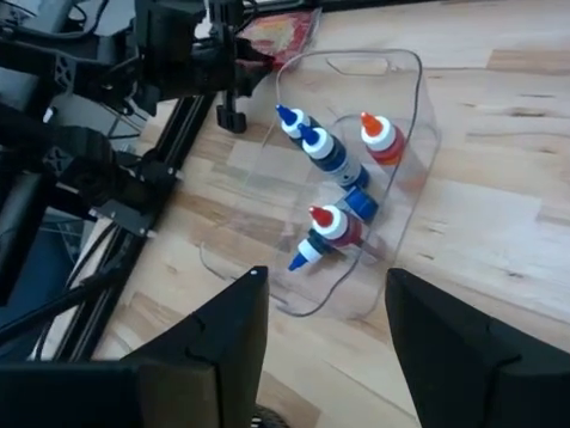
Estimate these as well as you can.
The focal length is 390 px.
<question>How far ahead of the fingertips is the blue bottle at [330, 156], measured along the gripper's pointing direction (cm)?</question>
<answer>About 28.7 cm</answer>
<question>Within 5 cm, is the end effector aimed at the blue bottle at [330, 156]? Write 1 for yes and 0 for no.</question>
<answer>1</answer>
